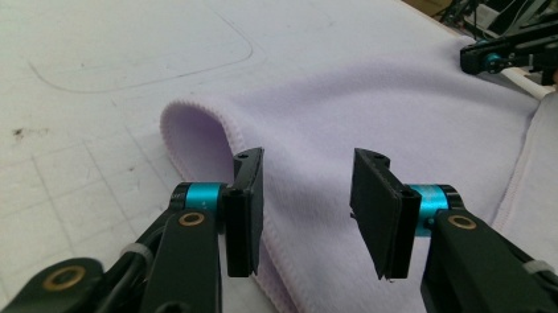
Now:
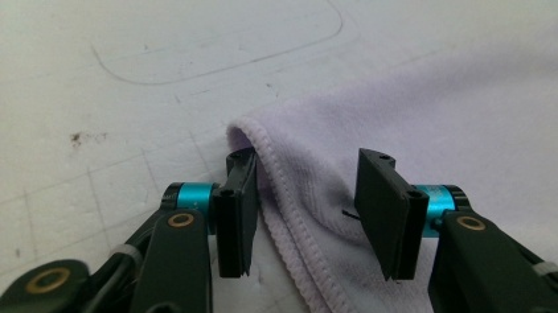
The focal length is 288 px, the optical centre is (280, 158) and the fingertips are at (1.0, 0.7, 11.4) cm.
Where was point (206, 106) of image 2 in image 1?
[140, 108]
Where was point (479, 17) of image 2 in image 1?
[357, 48]
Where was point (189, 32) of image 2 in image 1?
[122, 54]
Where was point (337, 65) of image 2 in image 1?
[248, 79]
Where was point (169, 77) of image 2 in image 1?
[106, 87]
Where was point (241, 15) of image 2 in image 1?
[168, 42]
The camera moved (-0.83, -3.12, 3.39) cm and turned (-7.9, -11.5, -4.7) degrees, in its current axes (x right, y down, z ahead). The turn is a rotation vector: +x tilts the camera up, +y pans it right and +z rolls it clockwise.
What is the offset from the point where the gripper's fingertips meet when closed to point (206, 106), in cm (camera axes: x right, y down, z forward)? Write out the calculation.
Match in image 1: (140, 108)
Lens distortion: small
With the camera's turn undone = (140, 108) rotated by (7.9, 11.5, 4.7) degrees = (208, 62)
Parallax in y = 62 - 106 = -44 px
Pixels from centre = 62 - 158 = -96 px
Depth = (focal length * move down - pixels from centre * move ahead) / parallax = (288 * (-3.12) - (-96) * 3.39) / (-44) = (-898.56 - (-325.44)) / (-44) = -573.12 / (-44) = 13.0 cm
Right of the camera = (x - centre x) * depth / focal length = (206 - 280) * 13.0 / 288 = -3.3 cm
Down from the camera = (y - centre y) * depth / focal length = (106 - 158) * 13.0 / 288 = -2.3 cm
From the fingertips = (right, down, depth) - fingertips = (-3.3, -2.3, 13.0) - (1.0, 0.7, 11.4) = (-4.3, -3.0, 1.6) cm
Would closing now pinch that exact spot? no
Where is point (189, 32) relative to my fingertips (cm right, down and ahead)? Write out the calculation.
Match in image 1: (122, 54)
Lens distortion: small
With the camera's turn undone = (122, 54) rotated by (7.9, 11.5, 4.7) degrees = (194, 7)
Parallax in y = 7 - 32 = -25 px
Pixels from centre = 7 - 158 = -151 px
Depth = (focal length * move down - pixels from centre * move ahead) / parallax = (288 * (-3.12) - (-151) * 3.39) / (-25) = (-898.56 - (-511.89)) / (-25) = -386.67 / (-25) = 15.5 cm
Right of the camera = (x - centre x) * depth / focal length = (189 - 280) * 15.5 / 288 = -4.9 cm
Down from the camera = (y - centre y) * depth / focal length = (32 - 158) * 15.5 / 288 = -6.8 cm
From the fingertips = (right, down, depth) - fingertips = (-4.9, -6.8, 15.5) - (1.0, 0.7, 11.4) = (-5.9, -7.5, 4.1) cm
Would closing now pinch that exact spot? no
